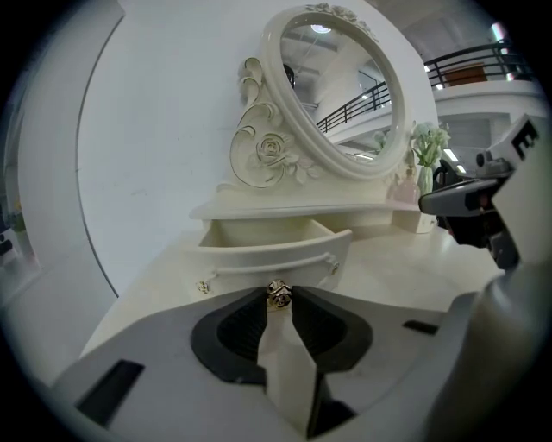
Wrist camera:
Which object has the greater depth, the surface at (x=228, y=190) or the surface at (x=200, y=274)?
1) the surface at (x=200, y=274)
2) the surface at (x=228, y=190)
Answer: 2
The surface at (x=327, y=153) to the surface at (x=228, y=190), how far?
1) 9.4 inches
2) 1.3 inches
3) 2.6 inches
4) 4.9 inches
Answer: 1
Tell me how far into the scene the surface at (x=207, y=148) sits, measured from the camera.
1) 20.5 inches
2) 10.6 inches
Answer: 2
Which is at less depth: the surface at (x=383, y=160) or the surface at (x=244, y=295)?
1) the surface at (x=383, y=160)
2) the surface at (x=244, y=295)
Answer: 2
